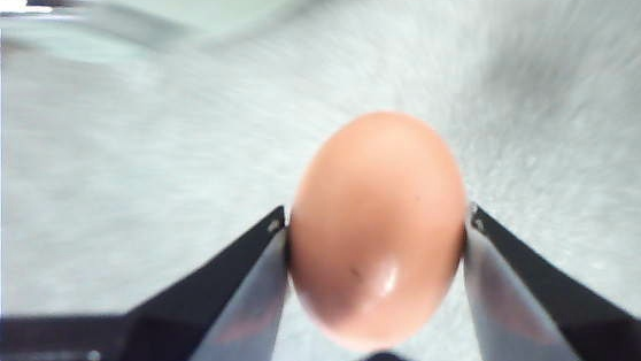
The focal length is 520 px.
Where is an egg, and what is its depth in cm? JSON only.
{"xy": [376, 229], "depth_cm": 10.6}
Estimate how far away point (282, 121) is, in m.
0.25
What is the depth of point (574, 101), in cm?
22.9
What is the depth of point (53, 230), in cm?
27.5
